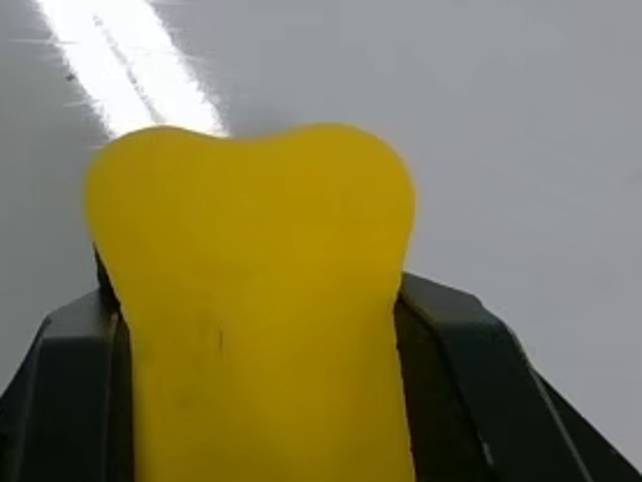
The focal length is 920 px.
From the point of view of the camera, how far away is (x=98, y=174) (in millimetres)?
93

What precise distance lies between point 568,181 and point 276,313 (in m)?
0.06

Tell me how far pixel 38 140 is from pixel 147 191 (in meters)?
0.03

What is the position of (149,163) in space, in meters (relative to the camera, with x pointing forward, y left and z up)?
(0.094, 0.018, 0.008)

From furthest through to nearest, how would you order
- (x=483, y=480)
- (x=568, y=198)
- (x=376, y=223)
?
(x=568, y=198) > (x=376, y=223) > (x=483, y=480)

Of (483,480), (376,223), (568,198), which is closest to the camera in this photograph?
(483,480)

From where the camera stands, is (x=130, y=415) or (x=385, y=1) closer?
(x=130, y=415)

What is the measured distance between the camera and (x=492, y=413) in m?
0.07

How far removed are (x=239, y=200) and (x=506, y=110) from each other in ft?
0.18

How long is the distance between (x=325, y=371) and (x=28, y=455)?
0.03 meters

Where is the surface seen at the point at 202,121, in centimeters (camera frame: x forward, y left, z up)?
(12.3, 1.6, 1.6)

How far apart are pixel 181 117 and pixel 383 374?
52 millimetres

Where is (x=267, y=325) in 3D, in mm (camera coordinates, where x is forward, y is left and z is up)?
(86, 5, -8)

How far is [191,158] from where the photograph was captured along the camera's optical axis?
3.73 inches

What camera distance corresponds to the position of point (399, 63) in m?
0.13

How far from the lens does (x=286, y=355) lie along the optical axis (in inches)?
3.35

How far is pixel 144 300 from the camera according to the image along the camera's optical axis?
85mm

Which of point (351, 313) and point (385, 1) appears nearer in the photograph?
point (351, 313)

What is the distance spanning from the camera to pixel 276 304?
8.7 centimetres

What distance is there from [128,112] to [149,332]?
46mm

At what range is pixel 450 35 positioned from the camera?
133 millimetres

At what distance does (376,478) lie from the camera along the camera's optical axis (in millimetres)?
81
